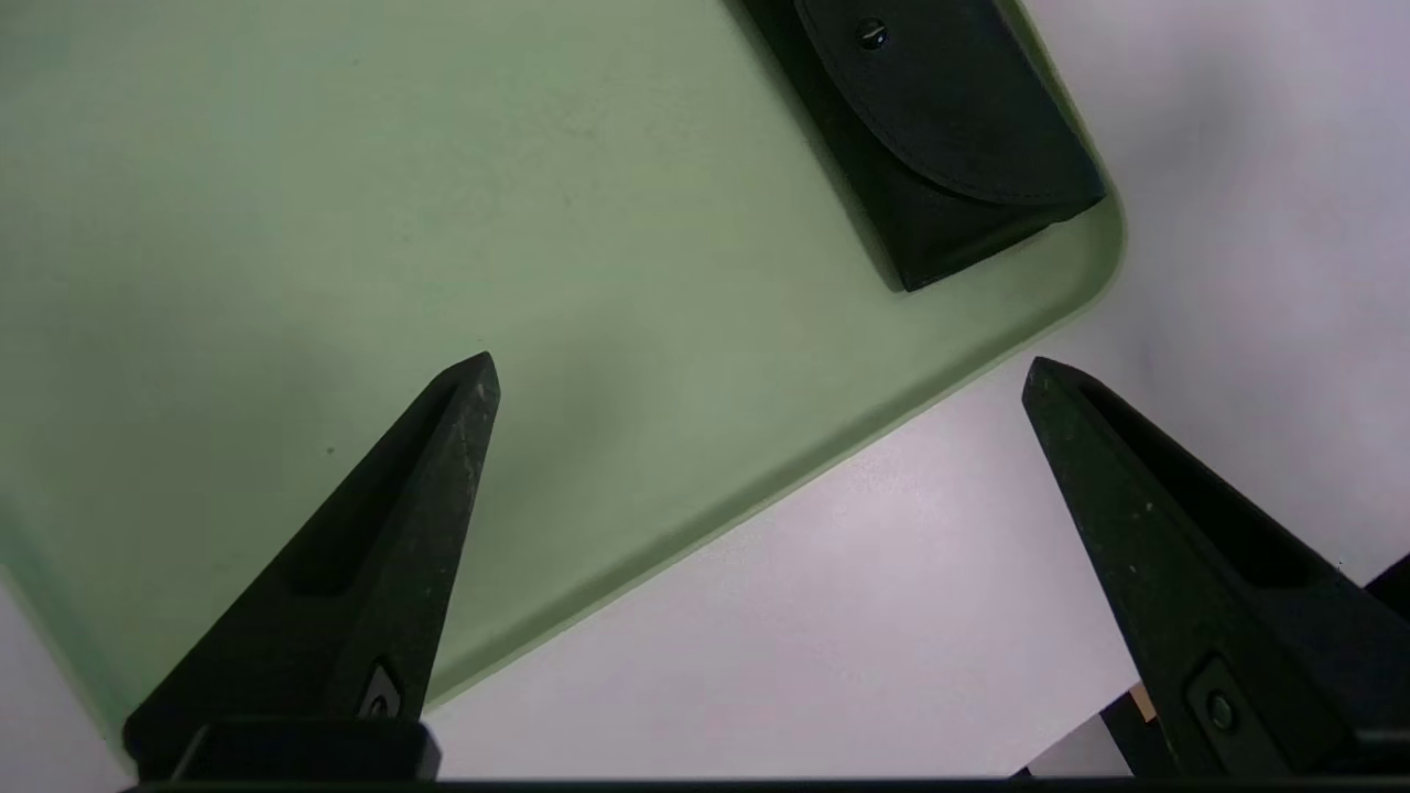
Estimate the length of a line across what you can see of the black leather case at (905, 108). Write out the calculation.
Physical size ≈ 6.9 cm
Edges: (831, 151), (1019, 44)
Apparent size = √((1019 - 831)² + (151 - 44)²) = 216 px
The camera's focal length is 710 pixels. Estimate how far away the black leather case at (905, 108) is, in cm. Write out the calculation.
Depth = focal length × physical size / apparent size = 710 × 6.9 / 216 = 22.7 cm
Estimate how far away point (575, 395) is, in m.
0.242
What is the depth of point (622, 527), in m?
0.243
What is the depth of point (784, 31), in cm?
23.9
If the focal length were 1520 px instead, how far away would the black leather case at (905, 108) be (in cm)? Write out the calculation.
Depth = focal length × physical size / apparent size = 1520 × 6.9 / 216 = 48.6 cm
